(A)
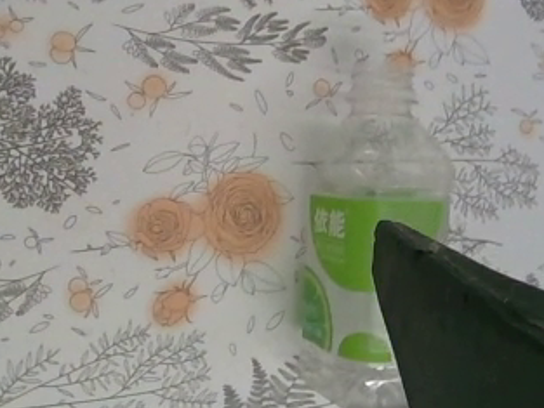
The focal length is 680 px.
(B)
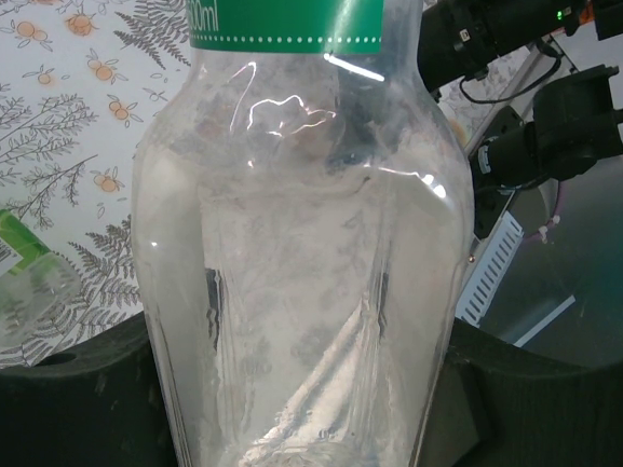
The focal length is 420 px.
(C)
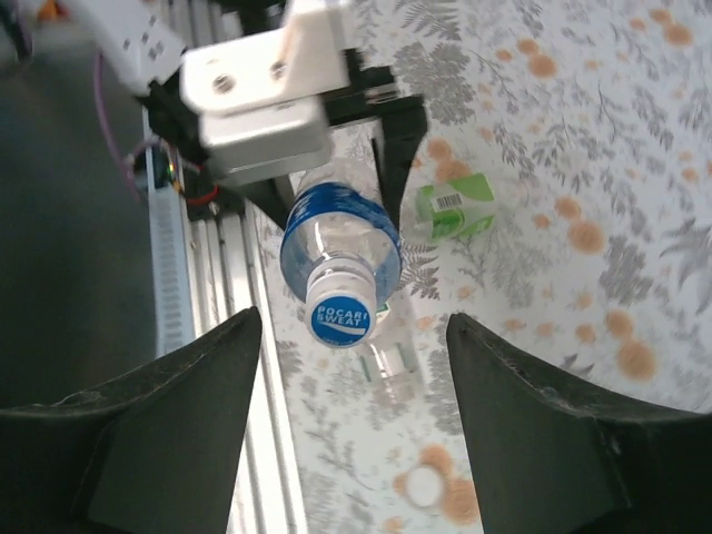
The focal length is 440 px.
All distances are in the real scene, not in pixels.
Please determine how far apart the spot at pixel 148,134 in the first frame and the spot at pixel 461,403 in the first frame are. 23.6 centimetres.
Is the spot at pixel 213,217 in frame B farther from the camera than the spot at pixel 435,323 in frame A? Nope.
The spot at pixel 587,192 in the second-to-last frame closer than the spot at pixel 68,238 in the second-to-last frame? Nope.
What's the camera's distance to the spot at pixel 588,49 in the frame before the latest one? 65.7 centimetres.
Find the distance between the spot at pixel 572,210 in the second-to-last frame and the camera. 59.3 centimetres.
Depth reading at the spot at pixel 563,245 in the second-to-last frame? 56.2 centimetres.
